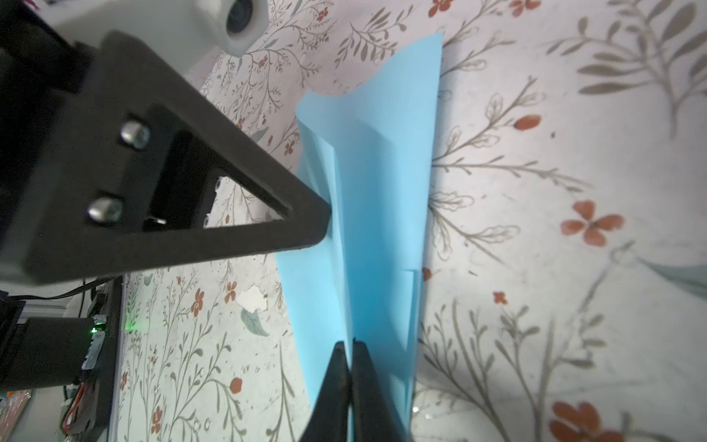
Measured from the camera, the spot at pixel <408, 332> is 90 mm away.
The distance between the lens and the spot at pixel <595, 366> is 62 mm.
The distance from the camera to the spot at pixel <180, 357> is 182 mm.
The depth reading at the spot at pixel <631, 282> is 63 mm.
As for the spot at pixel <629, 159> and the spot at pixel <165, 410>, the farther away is the spot at pixel <165, 410>.
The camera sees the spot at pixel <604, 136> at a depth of 75 mm.
